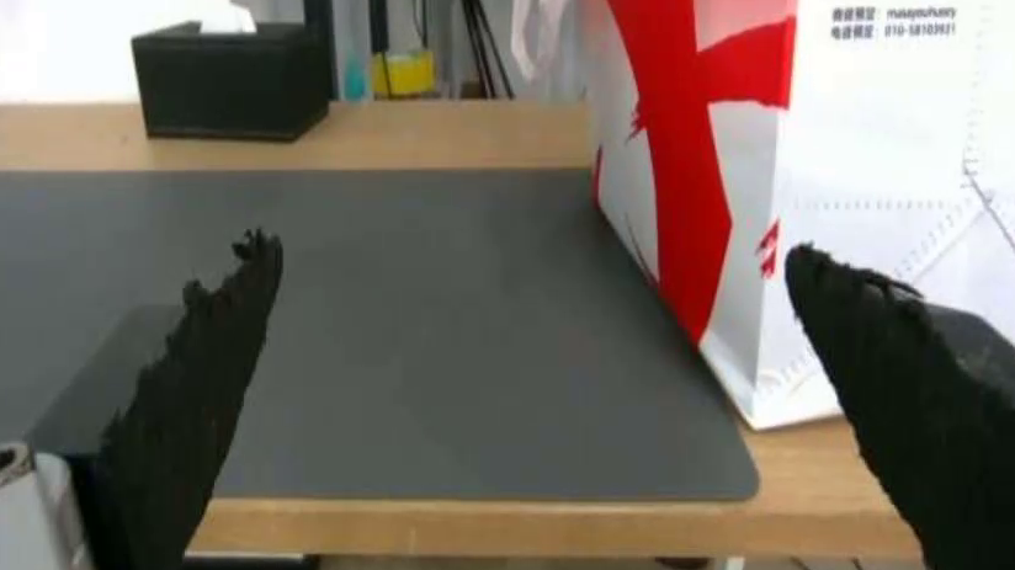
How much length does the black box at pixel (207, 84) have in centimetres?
23.2cm
